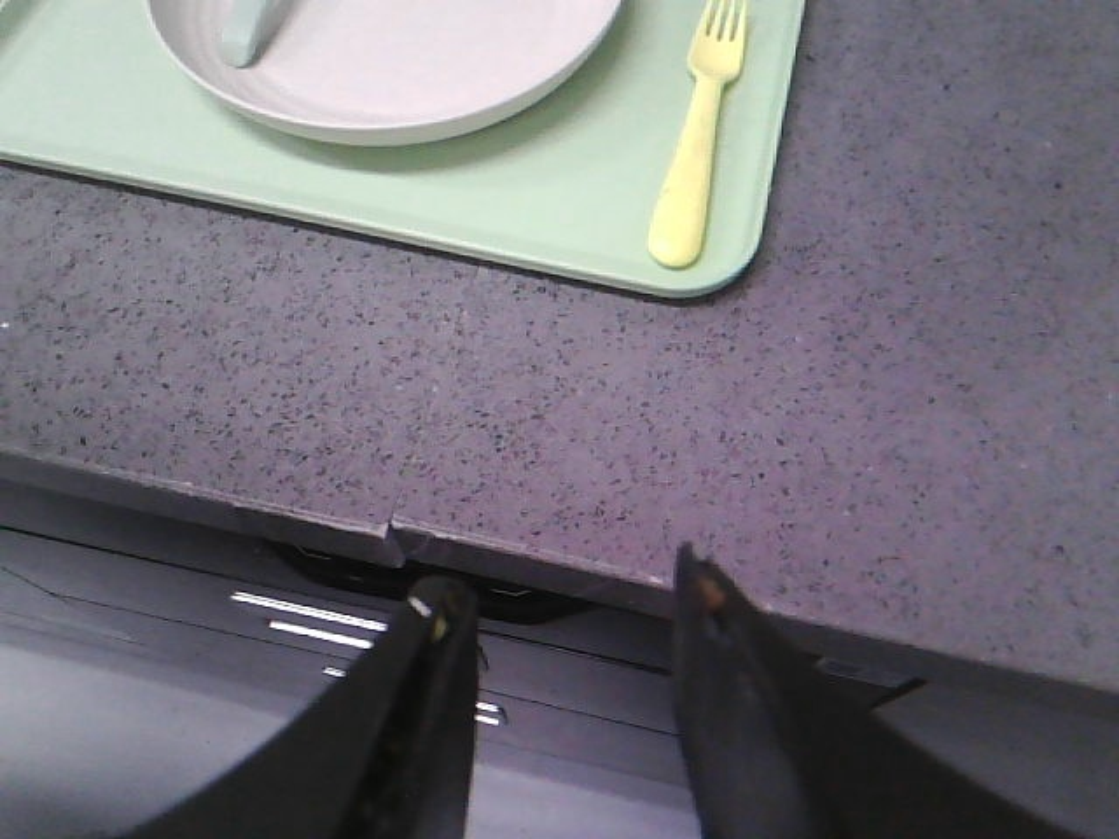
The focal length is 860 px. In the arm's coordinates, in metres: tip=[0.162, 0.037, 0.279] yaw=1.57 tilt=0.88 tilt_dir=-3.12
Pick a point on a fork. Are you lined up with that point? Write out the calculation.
Fork: at (677, 226)
Spot straight below the gripper: (591, 782)
Gap right in the picture ≈ 0.042 m
Gap up in the picture ≈ 0.207 m
Picture right, in the arm's axes = (cos(yaw), sin(yaw)) = (cos(1.57), sin(1.57)) = (0.001, 1.000)
Picture up, in the arm's axes = (-sin(yaw), cos(yaw)) = (-1.000, 0.001)
Move = gap right × picture right + gap up × picture up = 0.042 × (0.001, 1.000) + 0.207 × (-1.000, 0.001) = (-0.207, 0.042) m
Goal = tip + move = (0.162, 0.037) + (-0.207, 0.042) = (-0.045, 0.079) m
Distance to move = √((-0.207)² + 0.042²) = 0.211 m
Lined up (within 0.02 m)? 0.211 ≥ 0.02, so no
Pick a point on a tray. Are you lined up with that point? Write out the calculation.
Tray: at (549, 191)
Spot straight below the gripper: (591, 782)
Gap right in the picture ≈ -0.011 m
Gap up in the picture ≈ 0.235 m
Picture right, in the arm's axes = (cos(yaw), sin(yaw)) = (cos(1.57), sin(1.57)) = (0.001, 1.000)
Picture up, in the arm's axes = (-sin(yaw), cos(yaw)) = (-1.000, 0.001)
Move = gap right × picture right + gap up × picture up = -0.011 × (0.001, 1.000) + 0.235 × (-1.000, 0.001) = (-0.235, -0.011) m
Goal = tip + move = (0.162, 0.037) + (-0.235, -0.011) = (-0.073, 0.026) m
Distance to move = √((-0.235)² + (-0.011)²) = 0.235 m
Lined up (within 0.02 m)? 0.235 ≥ 0.02, so no
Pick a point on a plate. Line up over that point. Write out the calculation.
Plate: at (355, 70)
Spot straight below the gripper: (591, 782)
Gap right in the picture ≈ -0.102 m
Gap up in the picture ≈ 0.307 m
Picture right, in the arm's axes = (cos(yaw), sin(yaw)) = (cos(1.57), sin(1.57)) = (0.001, 1.000)
Picture up, in the arm's axes = (-sin(yaw), cos(yaw)) = (-1.000, 0.001)
Move = gap right × picture right + gap up × picture up = -0.102 × (0.001, 1.000) + 0.307 × (-1.000, 0.001) = (-0.307, -0.102) m
Goal = tip + move = (0.162, 0.037) + (-0.307, -0.102) = (-0.145, -0.065) m
Distance to move = √((-0.307)² + (-0.102)²) = 0.324 m
Lined up to begin with (within 0.02 m)? 0.324 ≥ 0.02, so no
